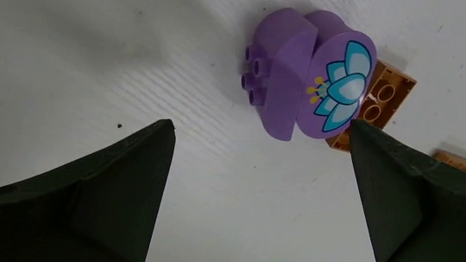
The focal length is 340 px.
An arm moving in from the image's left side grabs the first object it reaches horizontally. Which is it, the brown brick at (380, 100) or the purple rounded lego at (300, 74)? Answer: the purple rounded lego
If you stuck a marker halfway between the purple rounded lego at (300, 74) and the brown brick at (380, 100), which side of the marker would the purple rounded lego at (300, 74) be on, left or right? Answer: left
